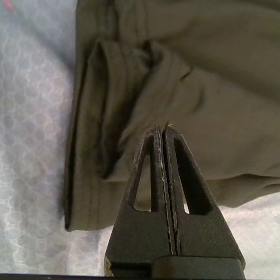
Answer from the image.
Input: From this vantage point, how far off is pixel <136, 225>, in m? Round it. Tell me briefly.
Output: Pixel <136, 225> is at a depth of 0.08 meters.
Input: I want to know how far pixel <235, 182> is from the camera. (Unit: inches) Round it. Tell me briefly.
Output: The estimated depth of pixel <235, 182> from the camera is 8 inches.
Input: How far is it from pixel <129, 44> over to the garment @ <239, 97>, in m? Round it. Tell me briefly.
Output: The distance from pixel <129, 44> to the garment @ <239, 97> is 0.09 meters.
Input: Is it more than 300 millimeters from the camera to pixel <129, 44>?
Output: no
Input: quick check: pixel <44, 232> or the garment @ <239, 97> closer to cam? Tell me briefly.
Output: Of the two, pixel <44, 232> and the garment @ <239, 97>, the one nearest the camera is pixel <44, 232>.
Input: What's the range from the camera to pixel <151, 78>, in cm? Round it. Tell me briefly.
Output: The z-distance from the camera to pixel <151, 78> is 14 centimeters.
